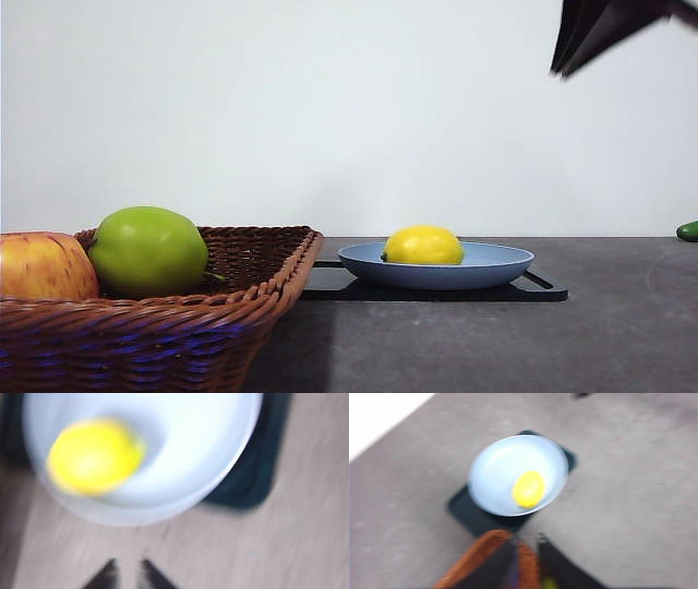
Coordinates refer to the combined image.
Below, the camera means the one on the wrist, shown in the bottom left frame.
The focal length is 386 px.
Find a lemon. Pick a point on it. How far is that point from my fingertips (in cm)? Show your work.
Where the fingertips would meet: pixel (132, 586), depth ≈ 12.3 cm
Lemon: pixel (94, 456), depth ≈ 28.9 cm
Ahead = object depth − fingertip depth = 28.9 − 12.3 = 16.6 cm
Right of the fingertips ≈ -2.7 cm
Down from the fingertips ≈ -5.7 cm
Total distance = √(ahead² + right² + down²) = √(16.6² + (-2.7)² + (-5.7)²) = 17.8 cm
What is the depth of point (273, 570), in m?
0.29
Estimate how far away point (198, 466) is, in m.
0.31
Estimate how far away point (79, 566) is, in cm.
35.6
